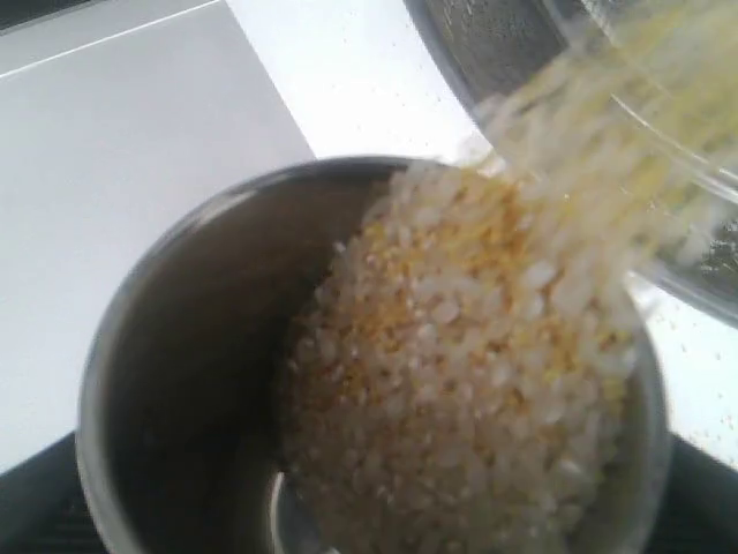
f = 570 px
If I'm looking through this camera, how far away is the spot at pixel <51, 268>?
Roughly 27.5 in.
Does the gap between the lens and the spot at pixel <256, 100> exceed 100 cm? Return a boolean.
False
